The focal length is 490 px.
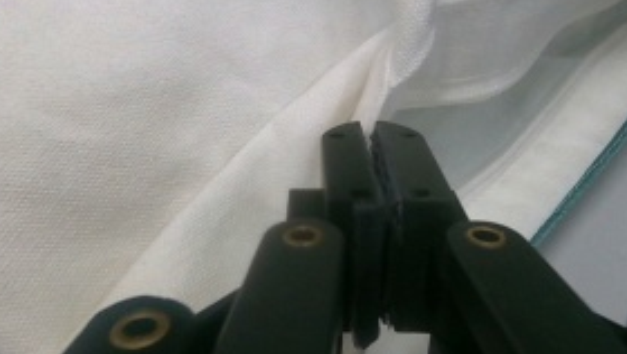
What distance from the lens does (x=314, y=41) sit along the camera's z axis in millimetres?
173

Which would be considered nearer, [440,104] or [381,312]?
[381,312]

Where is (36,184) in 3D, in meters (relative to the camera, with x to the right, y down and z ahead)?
(-0.067, 0.002, 0.121)

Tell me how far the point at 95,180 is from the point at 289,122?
5.5cm

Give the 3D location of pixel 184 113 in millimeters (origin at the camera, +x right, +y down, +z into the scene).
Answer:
(-38, -19, 150)

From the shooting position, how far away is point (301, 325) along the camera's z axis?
0.059 meters

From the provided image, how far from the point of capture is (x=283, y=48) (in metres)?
0.170

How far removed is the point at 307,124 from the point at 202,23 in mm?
54

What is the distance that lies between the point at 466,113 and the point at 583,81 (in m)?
0.055

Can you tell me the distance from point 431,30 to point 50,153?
0.349ft

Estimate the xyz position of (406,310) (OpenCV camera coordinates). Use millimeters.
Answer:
(17, 24, 85)

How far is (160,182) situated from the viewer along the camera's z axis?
0.140 meters

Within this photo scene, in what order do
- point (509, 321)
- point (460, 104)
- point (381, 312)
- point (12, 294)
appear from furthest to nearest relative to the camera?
point (460, 104), point (12, 294), point (381, 312), point (509, 321)

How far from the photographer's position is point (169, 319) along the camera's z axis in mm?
65

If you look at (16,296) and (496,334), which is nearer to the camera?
(496,334)

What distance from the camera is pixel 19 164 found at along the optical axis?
0.121 meters

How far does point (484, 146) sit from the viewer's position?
0.175 metres

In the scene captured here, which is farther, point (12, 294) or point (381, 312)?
point (12, 294)

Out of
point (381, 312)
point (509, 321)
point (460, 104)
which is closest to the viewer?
point (509, 321)

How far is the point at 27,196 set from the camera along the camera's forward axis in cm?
12.0

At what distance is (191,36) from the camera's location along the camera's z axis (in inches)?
6.31

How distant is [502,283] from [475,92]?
4.39 inches
